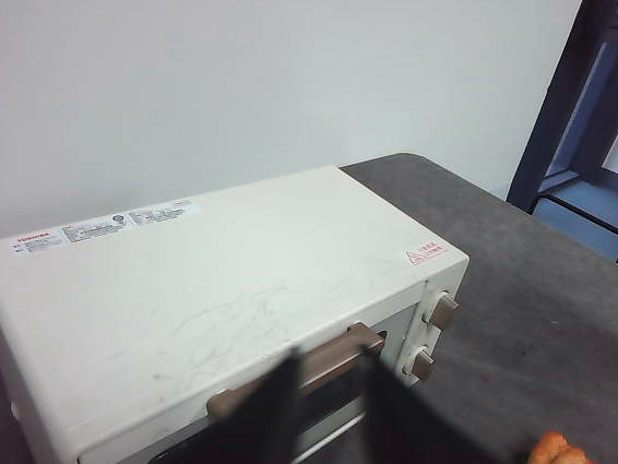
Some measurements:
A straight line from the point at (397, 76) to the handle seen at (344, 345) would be 77.5 cm long.
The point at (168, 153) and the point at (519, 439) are 60.9 cm apart.
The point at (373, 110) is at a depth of 101.6 cm.
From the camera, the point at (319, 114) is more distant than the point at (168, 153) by 15.8 cm.
